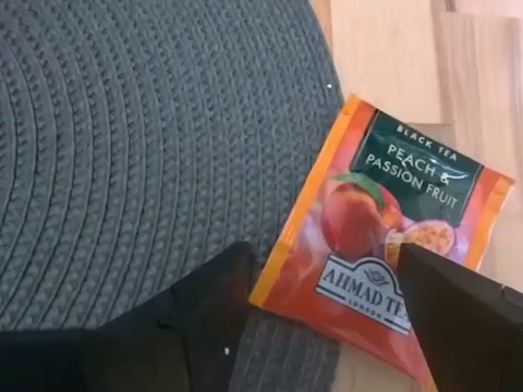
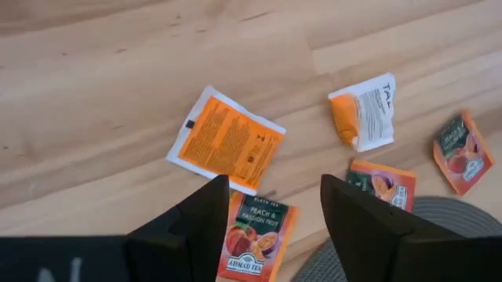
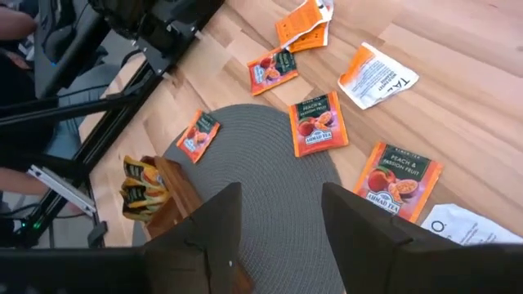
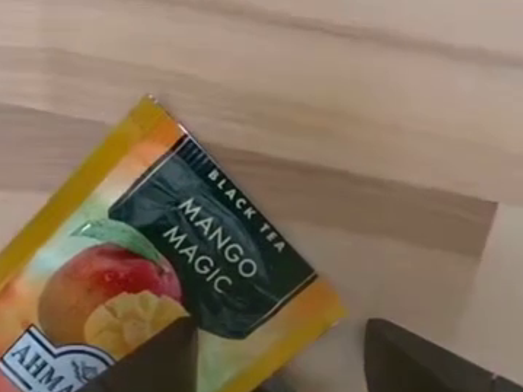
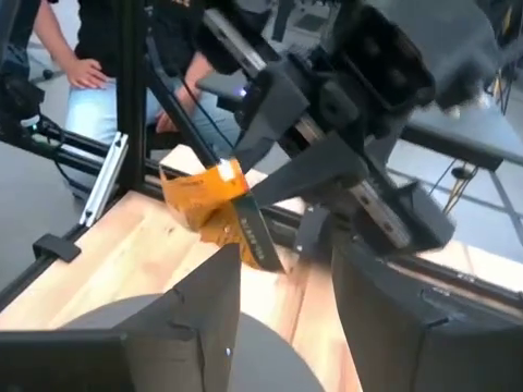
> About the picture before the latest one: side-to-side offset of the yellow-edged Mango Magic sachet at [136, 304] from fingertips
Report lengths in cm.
Left 3.4cm
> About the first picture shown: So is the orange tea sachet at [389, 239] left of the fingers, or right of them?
Right
